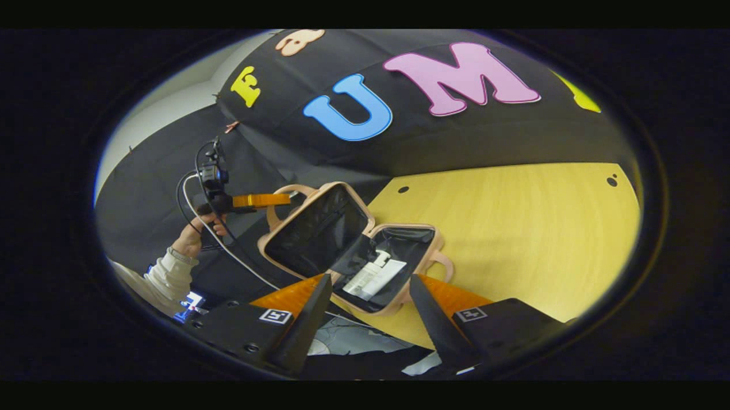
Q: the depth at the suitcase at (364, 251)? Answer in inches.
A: Approximately 18.7 in
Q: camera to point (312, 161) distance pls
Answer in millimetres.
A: Approximately 782 mm
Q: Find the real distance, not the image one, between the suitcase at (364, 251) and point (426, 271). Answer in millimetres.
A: Approximately 188 mm
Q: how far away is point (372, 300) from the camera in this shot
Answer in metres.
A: Approximately 0.372 m
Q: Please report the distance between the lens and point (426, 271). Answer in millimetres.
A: Approximately 360 mm
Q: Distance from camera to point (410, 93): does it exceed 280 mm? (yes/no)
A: Yes
